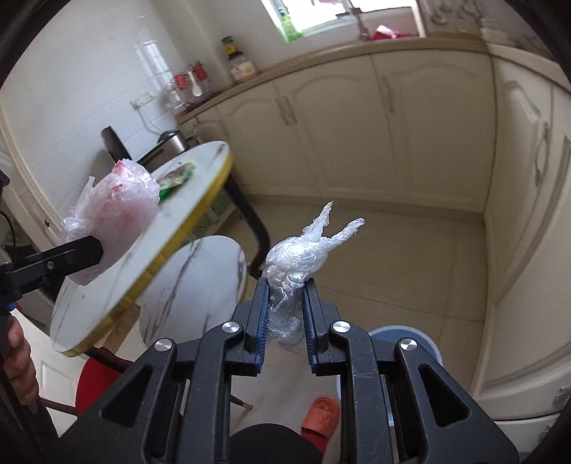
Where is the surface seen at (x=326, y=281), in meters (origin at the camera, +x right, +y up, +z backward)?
(0.183, -0.218, -0.897)

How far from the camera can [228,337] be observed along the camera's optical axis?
0.074m

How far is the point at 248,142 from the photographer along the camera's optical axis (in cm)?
112.0

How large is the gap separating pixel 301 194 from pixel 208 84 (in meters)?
1.021

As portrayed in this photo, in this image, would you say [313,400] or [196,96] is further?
[196,96]

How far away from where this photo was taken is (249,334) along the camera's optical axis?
0.079 m

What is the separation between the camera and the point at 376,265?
2.780 ft

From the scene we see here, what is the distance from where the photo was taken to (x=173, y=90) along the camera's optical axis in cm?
112.4

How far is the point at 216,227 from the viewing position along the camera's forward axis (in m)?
1.336

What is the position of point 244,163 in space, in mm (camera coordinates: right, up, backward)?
(-224, 395, -1258)

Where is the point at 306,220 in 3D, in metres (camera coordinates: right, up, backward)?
(0.129, 0.050, -1.190)

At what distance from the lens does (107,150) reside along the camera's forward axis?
926mm

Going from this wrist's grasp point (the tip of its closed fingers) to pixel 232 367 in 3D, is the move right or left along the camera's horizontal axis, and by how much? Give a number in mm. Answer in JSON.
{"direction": "left", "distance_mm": 19}

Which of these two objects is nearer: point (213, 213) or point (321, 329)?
point (321, 329)

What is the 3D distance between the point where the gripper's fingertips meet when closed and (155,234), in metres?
0.184

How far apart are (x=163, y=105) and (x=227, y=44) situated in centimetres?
61.0

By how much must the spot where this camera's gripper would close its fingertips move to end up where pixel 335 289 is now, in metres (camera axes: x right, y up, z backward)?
(0.214, -0.206, -0.727)

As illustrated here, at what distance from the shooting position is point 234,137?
1.132 m

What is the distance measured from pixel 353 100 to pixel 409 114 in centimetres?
21.0

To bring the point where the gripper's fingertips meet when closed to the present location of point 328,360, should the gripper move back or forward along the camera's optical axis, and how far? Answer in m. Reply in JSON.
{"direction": "back", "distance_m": 0.062}

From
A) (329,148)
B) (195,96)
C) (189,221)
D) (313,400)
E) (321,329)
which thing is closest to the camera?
(321,329)

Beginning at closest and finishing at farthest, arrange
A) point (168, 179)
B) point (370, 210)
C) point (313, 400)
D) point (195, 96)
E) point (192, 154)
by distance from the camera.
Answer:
point (168, 179), point (192, 154), point (313, 400), point (370, 210), point (195, 96)

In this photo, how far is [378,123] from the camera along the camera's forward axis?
0.697 m

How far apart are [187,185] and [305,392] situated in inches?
28.84

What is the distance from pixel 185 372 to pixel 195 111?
1383mm

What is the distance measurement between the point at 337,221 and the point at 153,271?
3.297ft

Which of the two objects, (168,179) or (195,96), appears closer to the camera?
(168,179)
